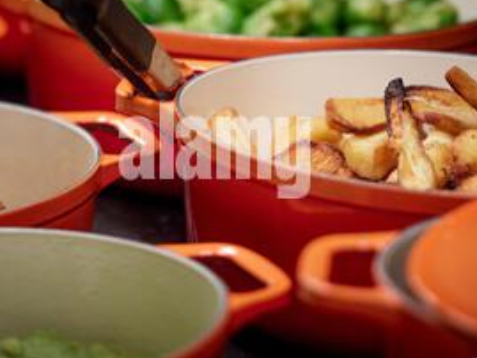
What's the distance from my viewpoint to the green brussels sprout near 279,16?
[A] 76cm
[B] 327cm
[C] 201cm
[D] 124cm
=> [D]
